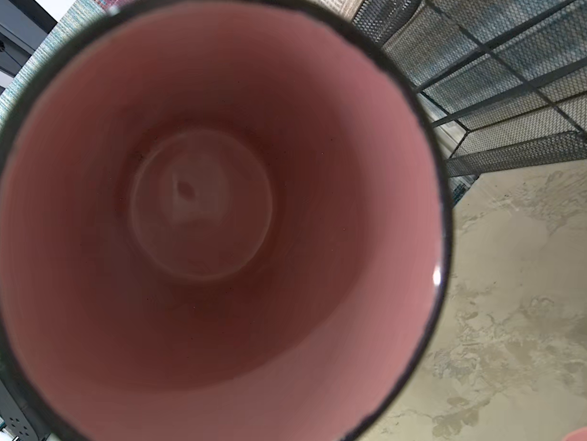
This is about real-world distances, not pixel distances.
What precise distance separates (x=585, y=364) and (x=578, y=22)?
36.2 cm

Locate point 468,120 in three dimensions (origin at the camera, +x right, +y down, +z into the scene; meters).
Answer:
(0.330, -0.180, 0.684)

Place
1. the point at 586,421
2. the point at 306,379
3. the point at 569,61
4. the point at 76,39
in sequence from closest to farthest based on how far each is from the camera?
the point at 76,39
the point at 306,379
the point at 586,421
the point at 569,61

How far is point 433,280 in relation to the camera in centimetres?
6.7

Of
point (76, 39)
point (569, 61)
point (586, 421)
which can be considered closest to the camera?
point (76, 39)

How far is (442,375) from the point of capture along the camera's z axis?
45.7cm

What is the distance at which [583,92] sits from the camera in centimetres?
49.1

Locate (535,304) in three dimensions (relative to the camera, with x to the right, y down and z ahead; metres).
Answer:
(0.280, 0.092, 0.431)

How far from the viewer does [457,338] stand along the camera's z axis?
483mm

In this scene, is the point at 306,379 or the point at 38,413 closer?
the point at 38,413

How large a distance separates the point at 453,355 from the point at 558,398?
0.430 ft

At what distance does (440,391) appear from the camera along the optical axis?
0.44 metres

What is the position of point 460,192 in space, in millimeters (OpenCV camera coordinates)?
(382, -62, 827)

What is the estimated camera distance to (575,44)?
45.9 cm

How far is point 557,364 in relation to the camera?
1.196 ft

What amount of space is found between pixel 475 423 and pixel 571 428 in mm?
84

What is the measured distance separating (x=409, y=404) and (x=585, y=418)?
0.617 ft

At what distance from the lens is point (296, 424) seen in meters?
0.07

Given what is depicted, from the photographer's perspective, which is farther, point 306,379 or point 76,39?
point 306,379

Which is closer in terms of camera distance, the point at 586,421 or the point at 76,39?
the point at 76,39

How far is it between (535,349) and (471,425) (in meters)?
0.10

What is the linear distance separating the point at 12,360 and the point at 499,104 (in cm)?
71.3

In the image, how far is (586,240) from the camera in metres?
0.44
